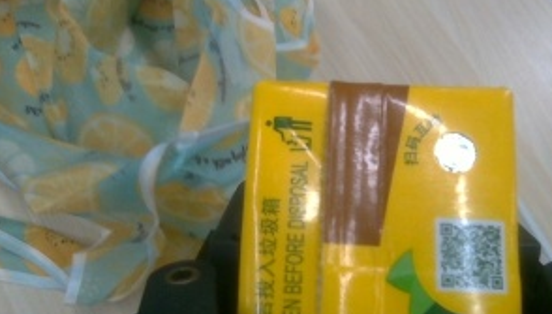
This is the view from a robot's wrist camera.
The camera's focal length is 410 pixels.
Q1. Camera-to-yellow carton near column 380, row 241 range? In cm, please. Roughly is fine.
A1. 7 cm

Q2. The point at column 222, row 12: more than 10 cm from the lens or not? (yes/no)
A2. yes

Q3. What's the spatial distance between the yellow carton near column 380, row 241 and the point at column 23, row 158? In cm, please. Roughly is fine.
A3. 20 cm

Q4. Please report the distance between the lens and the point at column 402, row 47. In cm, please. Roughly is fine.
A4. 33 cm

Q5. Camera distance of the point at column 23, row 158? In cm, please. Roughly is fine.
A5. 21 cm

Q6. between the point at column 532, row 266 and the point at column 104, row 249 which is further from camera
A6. the point at column 104, row 249

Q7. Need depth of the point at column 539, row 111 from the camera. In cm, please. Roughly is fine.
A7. 33 cm

